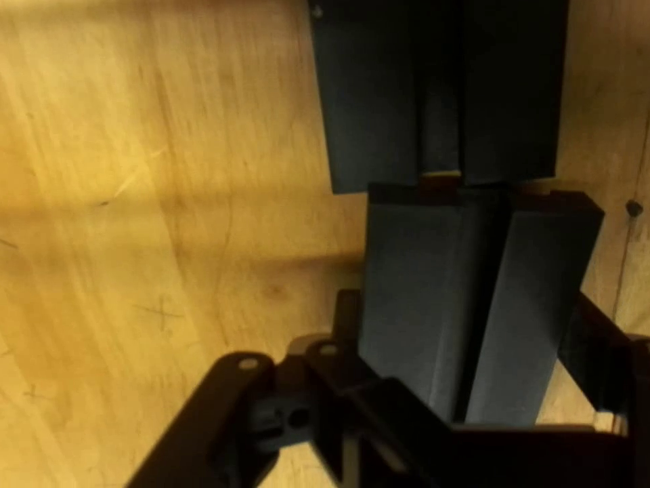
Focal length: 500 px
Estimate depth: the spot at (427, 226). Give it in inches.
5.0 inches.

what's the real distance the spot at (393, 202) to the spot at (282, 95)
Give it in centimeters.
5.2 centimeters.

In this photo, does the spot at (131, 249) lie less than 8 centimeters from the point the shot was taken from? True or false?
False.

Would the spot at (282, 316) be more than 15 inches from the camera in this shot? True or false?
False.

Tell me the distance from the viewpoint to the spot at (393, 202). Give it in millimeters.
126 millimeters.

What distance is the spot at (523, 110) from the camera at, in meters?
0.129 meters.

